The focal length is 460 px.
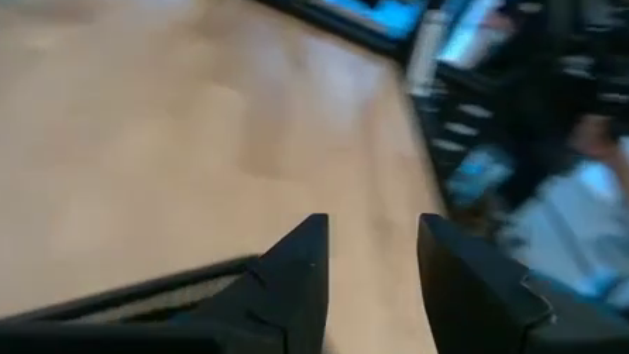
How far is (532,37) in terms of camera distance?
2.670ft

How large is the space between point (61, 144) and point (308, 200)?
206mm

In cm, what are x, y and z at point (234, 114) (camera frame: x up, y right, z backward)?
(6.5, -8.3, -47.7)

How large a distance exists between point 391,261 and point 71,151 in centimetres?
27.7

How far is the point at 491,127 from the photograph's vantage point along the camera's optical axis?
0.880 meters

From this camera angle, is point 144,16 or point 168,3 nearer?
point 144,16

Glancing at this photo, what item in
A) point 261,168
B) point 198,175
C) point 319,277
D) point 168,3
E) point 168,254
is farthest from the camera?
point 168,3

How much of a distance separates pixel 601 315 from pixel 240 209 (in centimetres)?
33.4

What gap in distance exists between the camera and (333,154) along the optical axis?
0.500 metres

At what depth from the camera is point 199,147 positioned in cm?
41.5

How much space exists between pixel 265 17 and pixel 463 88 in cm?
38.3

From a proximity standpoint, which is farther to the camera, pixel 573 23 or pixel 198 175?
pixel 573 23

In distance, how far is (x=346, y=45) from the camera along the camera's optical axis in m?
0.771

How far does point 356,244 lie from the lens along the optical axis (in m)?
0.406

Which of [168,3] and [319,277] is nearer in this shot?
[319,277]

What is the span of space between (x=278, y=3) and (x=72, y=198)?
54.2cm

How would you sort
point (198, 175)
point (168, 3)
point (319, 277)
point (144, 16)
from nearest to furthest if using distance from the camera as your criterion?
point (319, 277), point (198, 175), point (144, 16), point (168, 3)

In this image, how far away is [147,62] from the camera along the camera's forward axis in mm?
480

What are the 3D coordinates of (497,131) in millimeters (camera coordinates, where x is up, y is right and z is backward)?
(90, 362, -887)

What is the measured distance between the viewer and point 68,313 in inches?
8.30

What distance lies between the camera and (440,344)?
0.295ft

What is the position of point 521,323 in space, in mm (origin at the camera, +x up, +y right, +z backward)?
(-19, 27, -60)

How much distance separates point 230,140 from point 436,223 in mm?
363
